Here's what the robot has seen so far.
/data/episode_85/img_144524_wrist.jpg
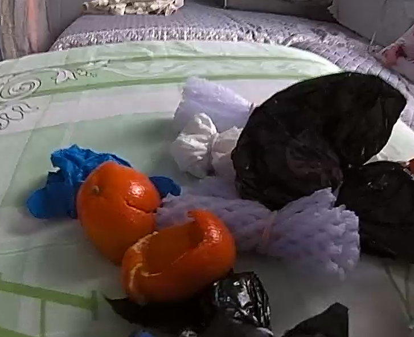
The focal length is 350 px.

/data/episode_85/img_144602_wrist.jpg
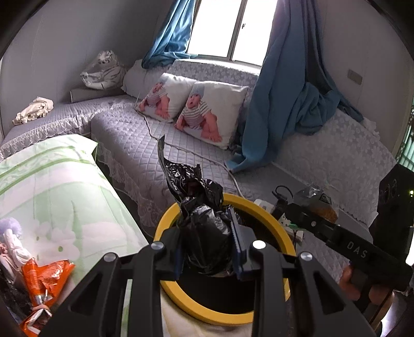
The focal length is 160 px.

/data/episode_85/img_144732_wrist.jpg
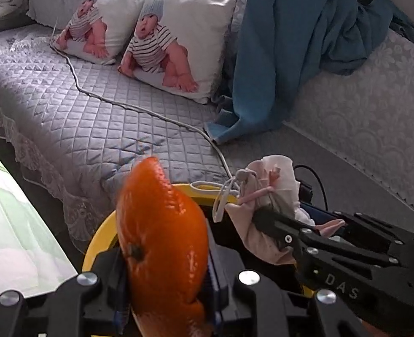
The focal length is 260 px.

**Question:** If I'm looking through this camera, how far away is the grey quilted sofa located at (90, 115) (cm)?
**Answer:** 59.8 cm

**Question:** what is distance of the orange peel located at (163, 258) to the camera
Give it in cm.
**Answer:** 7.7 cm

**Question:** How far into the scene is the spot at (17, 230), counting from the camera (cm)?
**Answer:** 23.3 cm

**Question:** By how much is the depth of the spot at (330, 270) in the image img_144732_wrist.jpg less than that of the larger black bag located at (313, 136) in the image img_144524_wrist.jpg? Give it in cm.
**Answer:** 11.2 cm

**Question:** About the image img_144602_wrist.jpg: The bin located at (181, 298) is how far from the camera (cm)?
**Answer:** 15.7 cm

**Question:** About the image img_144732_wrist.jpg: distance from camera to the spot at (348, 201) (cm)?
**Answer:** 60.8 cm

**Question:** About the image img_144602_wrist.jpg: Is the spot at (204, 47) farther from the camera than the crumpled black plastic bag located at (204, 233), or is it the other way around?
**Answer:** the spot at (204, 47)

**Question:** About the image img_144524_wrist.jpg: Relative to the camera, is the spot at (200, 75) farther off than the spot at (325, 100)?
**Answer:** yes

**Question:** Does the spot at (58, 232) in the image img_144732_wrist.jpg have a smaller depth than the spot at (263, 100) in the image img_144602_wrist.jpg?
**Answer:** yes

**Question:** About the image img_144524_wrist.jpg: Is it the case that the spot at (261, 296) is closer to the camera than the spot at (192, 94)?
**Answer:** yes

